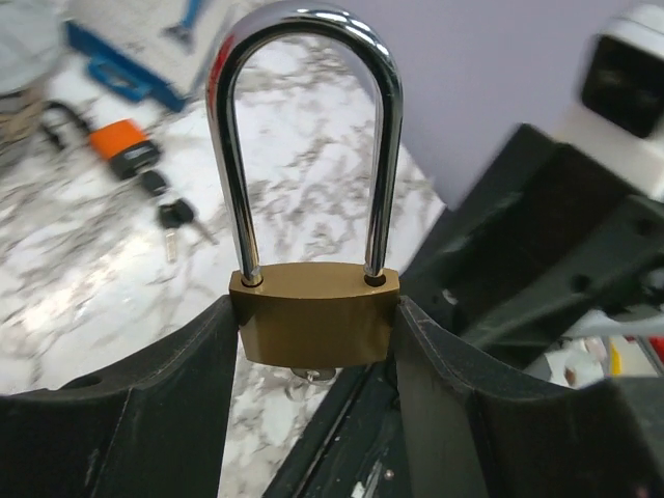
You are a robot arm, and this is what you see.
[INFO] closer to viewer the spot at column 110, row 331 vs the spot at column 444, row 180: the spot at column 110, row 331
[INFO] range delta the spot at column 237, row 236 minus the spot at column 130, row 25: -249 millimetres
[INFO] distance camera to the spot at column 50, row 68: 233 millimetres
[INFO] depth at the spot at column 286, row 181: 482 millimetres
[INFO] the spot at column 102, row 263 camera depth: 320 millimetres
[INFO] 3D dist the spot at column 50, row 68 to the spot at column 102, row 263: 145 millimetres
